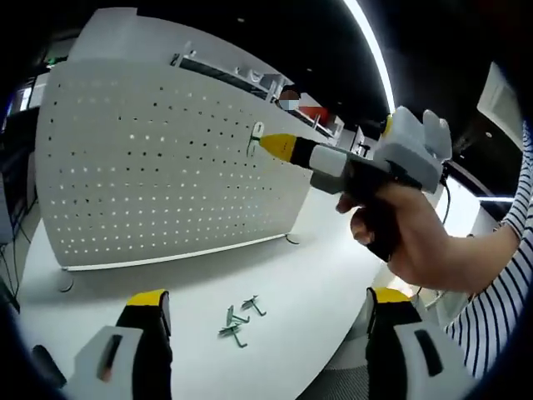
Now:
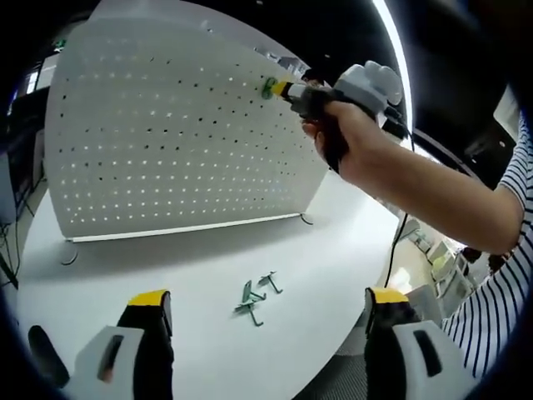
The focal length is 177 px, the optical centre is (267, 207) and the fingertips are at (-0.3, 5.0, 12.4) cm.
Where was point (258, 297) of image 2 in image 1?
[241, 320]
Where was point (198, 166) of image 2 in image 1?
[181, 200]
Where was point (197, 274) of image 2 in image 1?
[183, 300]
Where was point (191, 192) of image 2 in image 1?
[173, 224]
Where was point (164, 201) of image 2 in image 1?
[149, 233]
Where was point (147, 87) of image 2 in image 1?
[133, 130]
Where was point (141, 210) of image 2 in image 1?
[129, 242]
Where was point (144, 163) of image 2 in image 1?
[130, 200]
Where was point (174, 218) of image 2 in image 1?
[160, 248]
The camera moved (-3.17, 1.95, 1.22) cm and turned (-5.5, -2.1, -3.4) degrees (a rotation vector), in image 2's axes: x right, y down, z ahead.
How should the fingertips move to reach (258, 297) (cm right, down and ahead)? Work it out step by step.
In image 1: (241, 320)
Lens distortion: too large to triangulate
Depth by eye ≈ 28.4 cm
Right of the camera ≈ -1.7 cm
Down from the camera ≈ 15.9 cm
Offset = (right, down, depth) - fingertips = (-1.7, 15.9, 28.4) - (-0.3, 5.0, 12.4) = (-1.4, 10.9, 16.0) cm
Between the fingers? no
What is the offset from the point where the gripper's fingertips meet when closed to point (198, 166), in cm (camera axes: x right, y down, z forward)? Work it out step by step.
In image 1: (181, 200)
Lens distortion: too large to triangulate
Depth by eye ≈ 28.4 cm
Right of the camera ≈ -12.0 cm
Down from the camera ≈ -7.2 cm
Offset = (right, down, depth) - fingertips = (-12.0, -7.2, 28.4) - (-0.3, 5.0, 12.4) = (-11.7, -12.2, 16.0) cm
Between the fingers? no
